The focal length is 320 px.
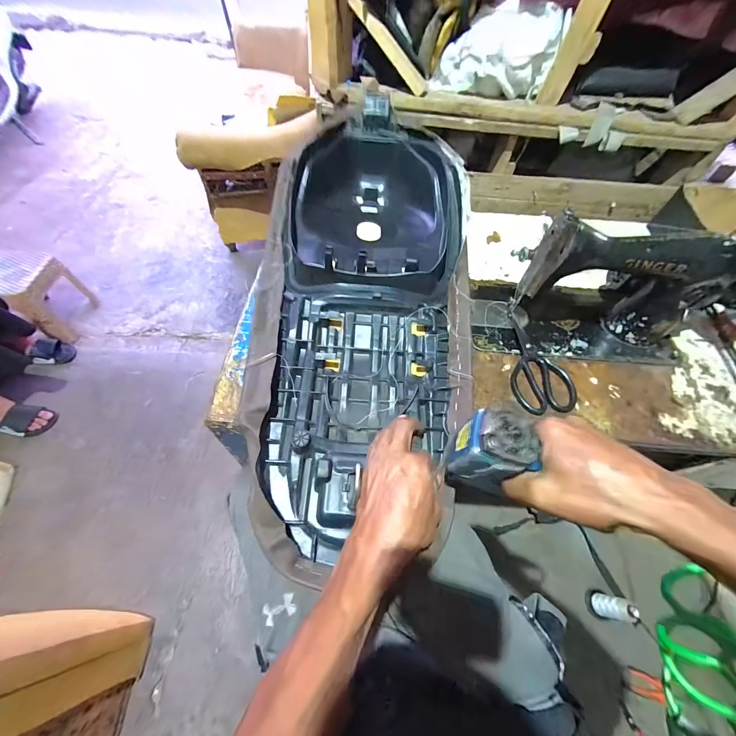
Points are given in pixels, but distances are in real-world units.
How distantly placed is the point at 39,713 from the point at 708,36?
5.986 feet

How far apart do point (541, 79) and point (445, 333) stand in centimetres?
72.4

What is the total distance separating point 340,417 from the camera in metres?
0.42

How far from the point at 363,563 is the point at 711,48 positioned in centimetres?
121.2

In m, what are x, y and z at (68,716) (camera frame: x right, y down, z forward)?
(-0.566, 0.658, 0.597)

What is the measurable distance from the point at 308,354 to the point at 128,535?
0.94 metres

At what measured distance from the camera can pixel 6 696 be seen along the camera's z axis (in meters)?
0.49

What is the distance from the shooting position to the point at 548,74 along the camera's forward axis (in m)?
0.73

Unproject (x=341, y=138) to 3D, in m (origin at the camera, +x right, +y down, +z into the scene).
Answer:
(-0.051, -0.445, 0.613)

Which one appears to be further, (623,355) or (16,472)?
(16,472)

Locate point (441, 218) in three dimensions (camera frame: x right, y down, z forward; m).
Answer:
(0.126, -0.255, 0.538)

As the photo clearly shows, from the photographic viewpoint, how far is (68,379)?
1182 millimetres

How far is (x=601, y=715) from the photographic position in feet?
2.82

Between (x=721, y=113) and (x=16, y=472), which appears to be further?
(x=16, y=472)

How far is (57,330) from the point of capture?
1.43m

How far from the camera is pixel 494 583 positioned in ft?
1.35

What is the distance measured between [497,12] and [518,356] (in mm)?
750

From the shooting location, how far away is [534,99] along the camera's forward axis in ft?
2.48

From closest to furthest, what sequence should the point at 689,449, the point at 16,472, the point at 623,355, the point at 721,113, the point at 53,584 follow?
the point at 689,449, the point at 623,355, the point at 721,113, the point at 53,584, the point at 16,472

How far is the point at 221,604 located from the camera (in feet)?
2.97

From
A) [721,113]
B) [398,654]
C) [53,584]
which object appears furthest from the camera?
[53,584]

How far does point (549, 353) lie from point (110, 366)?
1.48m
